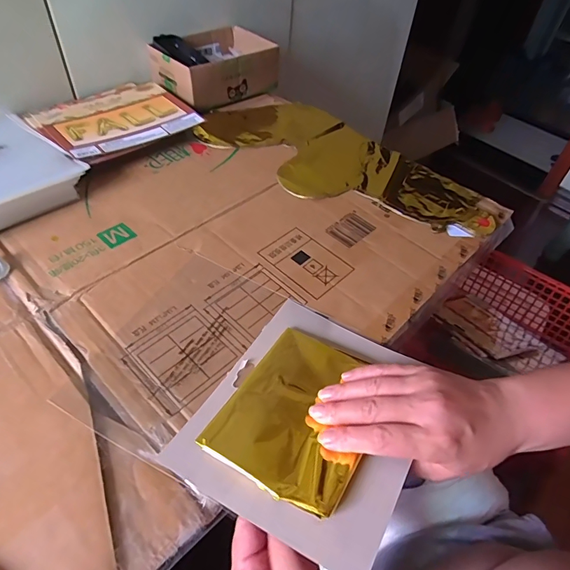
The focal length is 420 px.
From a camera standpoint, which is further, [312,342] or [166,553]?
[312,342]

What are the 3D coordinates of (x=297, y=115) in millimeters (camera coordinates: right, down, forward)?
(21, -293, 719)

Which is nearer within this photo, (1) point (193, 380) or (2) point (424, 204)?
(1) point (193, 380)

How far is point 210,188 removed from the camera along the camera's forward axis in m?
0.545

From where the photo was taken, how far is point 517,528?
1.274 feet

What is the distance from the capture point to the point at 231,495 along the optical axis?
0.938 ft

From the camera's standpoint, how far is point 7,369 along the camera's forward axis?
35.1 cm

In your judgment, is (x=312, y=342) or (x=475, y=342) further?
(x=475, y=342)

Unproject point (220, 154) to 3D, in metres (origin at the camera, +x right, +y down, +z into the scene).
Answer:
(-0.093, -0.188, 0.599)

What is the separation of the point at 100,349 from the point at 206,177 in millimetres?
282

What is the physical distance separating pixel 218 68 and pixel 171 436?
544 mm

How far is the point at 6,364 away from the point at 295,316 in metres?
0.258

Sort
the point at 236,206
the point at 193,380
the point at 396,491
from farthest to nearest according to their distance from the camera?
the point at 236,206, the point at 193,380, the point at 396,491

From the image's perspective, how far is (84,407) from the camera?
1.104 ft

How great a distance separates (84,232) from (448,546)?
18.86 inches

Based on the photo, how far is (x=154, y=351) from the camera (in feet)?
1.234

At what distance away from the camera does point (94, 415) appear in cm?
33.6

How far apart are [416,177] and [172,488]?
504 mm

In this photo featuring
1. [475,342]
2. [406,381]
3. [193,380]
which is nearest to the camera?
[406,381]

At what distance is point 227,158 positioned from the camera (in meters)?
0.594

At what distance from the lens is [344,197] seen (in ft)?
1.799

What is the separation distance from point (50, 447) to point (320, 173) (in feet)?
1.501

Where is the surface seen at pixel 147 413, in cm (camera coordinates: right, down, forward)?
(-11.2, 10.5, 34.0)
